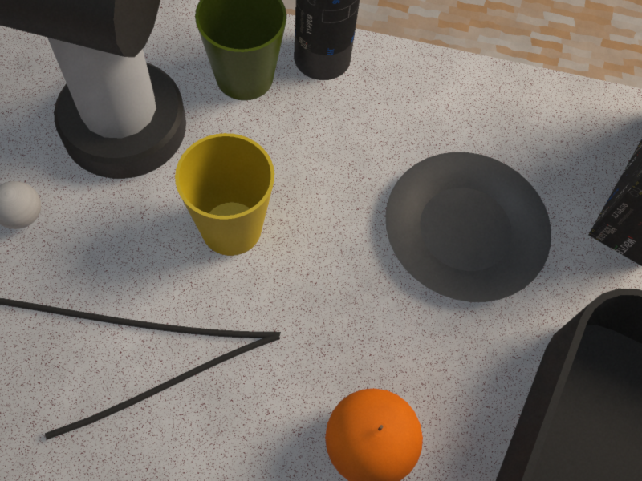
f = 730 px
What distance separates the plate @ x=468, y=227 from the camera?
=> Roughly 685mm.
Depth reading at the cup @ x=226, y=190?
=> The depth is 665mm.
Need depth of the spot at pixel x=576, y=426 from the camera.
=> The camera is 613mm from the spot at pixel x=576, y=426.
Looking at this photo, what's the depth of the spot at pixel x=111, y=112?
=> 631mm, roughly.
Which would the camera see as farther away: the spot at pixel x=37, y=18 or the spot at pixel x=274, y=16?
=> The spot at pixel x=274, y=16 is further away.
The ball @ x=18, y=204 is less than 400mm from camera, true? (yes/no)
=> no
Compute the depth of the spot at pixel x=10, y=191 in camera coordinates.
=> Its depth is about 630mm.
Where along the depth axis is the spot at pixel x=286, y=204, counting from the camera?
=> 689mm or so.
